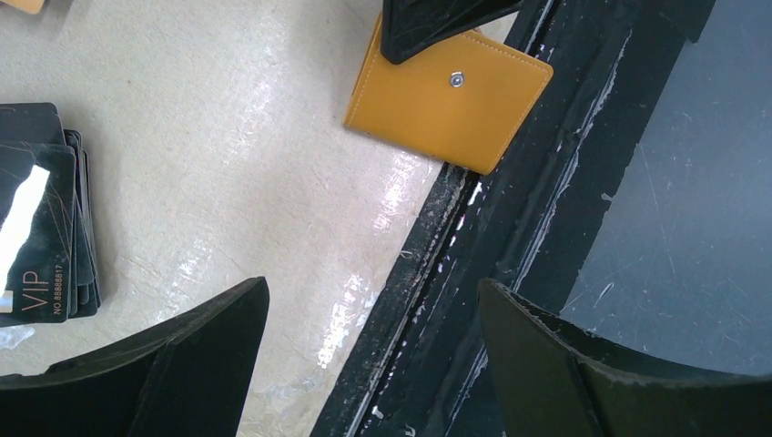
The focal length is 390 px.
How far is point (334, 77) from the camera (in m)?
0.241
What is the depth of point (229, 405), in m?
0.111
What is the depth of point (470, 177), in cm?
27.6
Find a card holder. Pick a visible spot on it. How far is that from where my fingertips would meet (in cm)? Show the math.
Where the fingertips would meet: pixel (370, 286), depth ≈ 14.8 cm
Card holder: pixel (443, 104), depth ≈ 23.1 cm
Forward = object depth - fingertip depth = 23.1 - 14.8 = 8.3 cm
Right of the fingertips ≈ 3.8 cm
Down from the fingertips ≈ -9.4 cm
Total distance = √(forward² + right² + down²) = √(8.3² + 3.8² + (-9.4)²) = 13.1 cm
